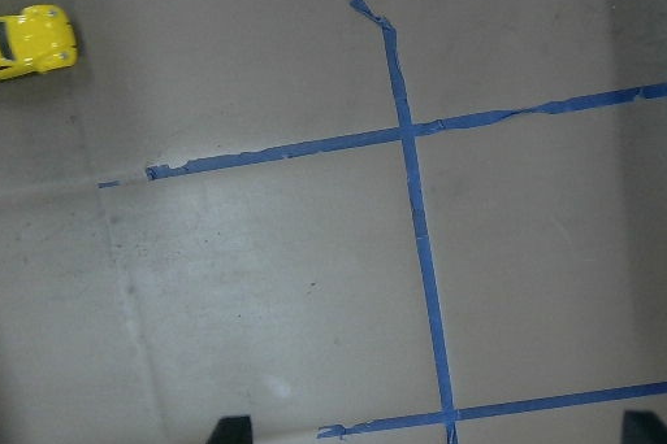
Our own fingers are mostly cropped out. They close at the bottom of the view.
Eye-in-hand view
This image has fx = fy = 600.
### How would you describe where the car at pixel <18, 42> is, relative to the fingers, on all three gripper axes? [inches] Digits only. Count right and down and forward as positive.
-11.2, -6.1, 11.6

